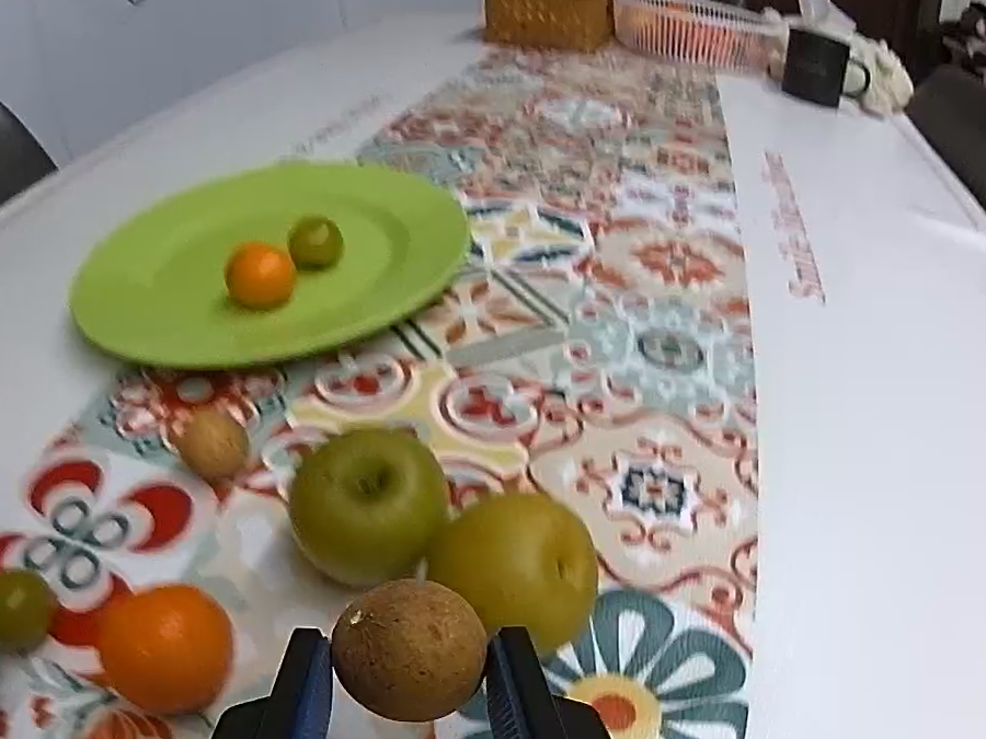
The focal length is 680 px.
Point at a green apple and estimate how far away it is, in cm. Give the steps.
Location: (371, 495)
Opposite edges: (291, 527), (446, 483)
Span in the image = sqrt((446 - 291)^2 + (527 - 483)^2) = 161 px
Actual span: about 4.7 cm
Distance from the camera = focal length * actual span / span in the image = 680 * 4.7 / 161 = 19.9 cm
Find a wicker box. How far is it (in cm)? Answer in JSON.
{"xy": [529, 11], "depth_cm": 73.8}
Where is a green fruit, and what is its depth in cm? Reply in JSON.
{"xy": [18, 603], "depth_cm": 19.0}
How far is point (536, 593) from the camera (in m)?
0.166
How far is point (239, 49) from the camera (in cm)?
136.2
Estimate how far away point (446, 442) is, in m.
0.262
